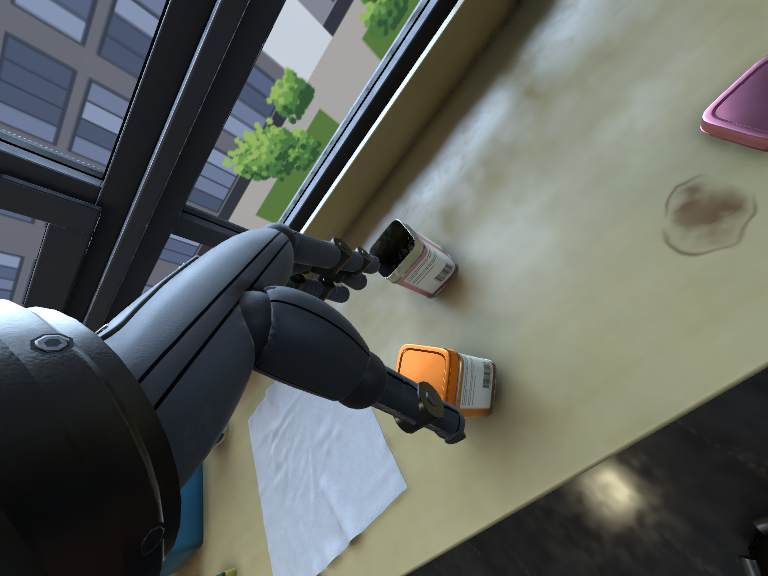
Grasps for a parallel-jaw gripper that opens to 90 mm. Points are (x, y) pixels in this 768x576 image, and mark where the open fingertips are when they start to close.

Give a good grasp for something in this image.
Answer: [[396, 289], [429, 238]]

